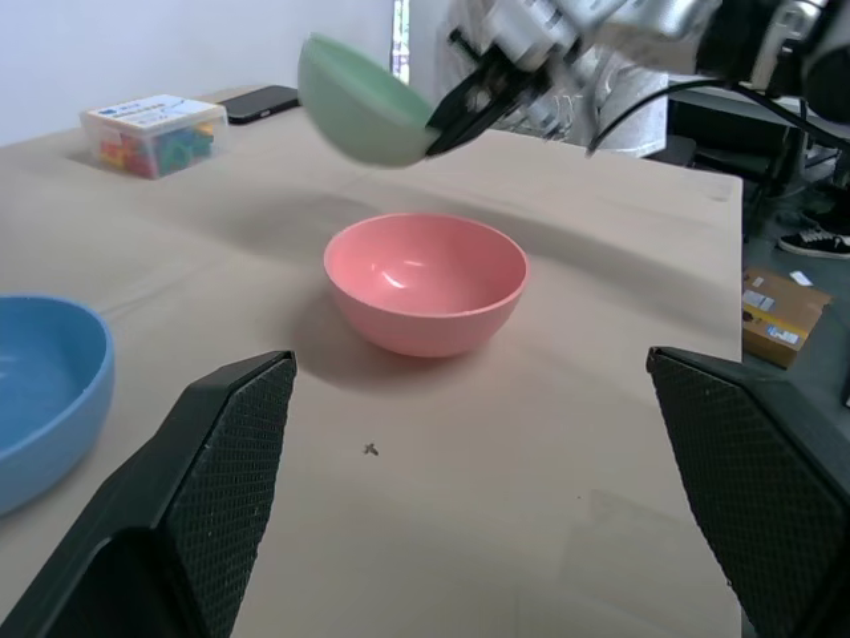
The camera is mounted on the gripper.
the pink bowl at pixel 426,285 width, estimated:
121 mm
